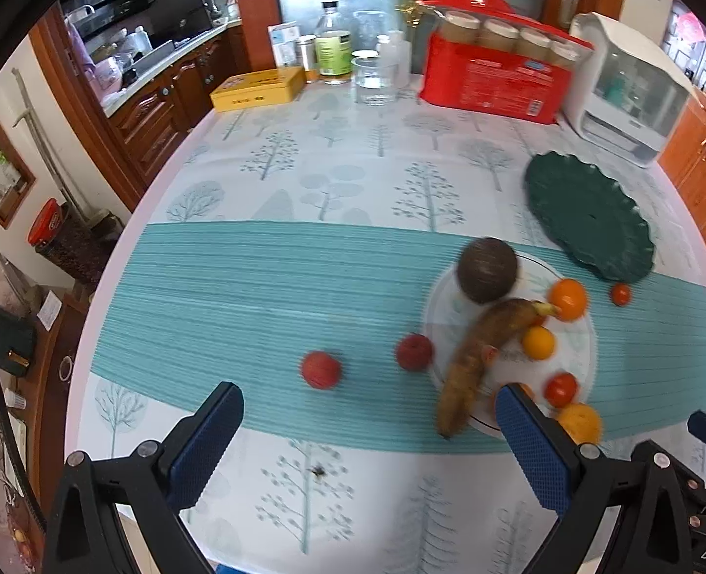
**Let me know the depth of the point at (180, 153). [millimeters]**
458 mm or so.

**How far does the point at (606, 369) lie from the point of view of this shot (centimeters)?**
Somewhere near 23.2 cm.

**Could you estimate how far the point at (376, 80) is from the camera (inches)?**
That's 17.8 in.

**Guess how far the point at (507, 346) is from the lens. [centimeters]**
Roughly 25.7 cm from the viewpoint.

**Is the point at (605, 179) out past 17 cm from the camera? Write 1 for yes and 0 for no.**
1

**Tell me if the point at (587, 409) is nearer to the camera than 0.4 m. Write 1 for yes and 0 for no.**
1

